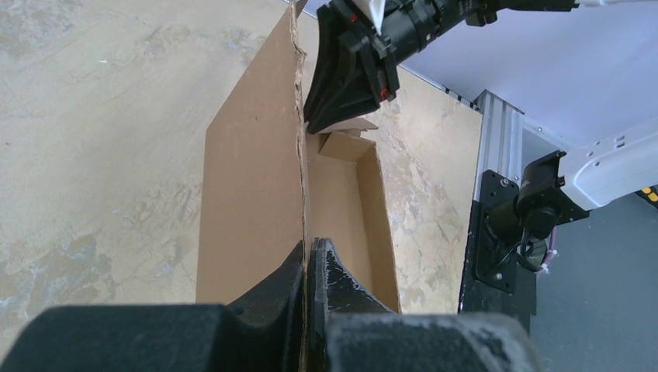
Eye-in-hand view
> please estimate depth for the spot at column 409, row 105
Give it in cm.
58.7 centimeters
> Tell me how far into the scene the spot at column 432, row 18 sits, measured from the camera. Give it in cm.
30.0 centimeters
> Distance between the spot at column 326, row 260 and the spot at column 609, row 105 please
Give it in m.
0.744 meters
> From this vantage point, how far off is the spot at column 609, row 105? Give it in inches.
24.3 inches
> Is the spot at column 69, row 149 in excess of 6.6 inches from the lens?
yes
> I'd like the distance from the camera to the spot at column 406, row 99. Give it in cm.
59.0 centimeters
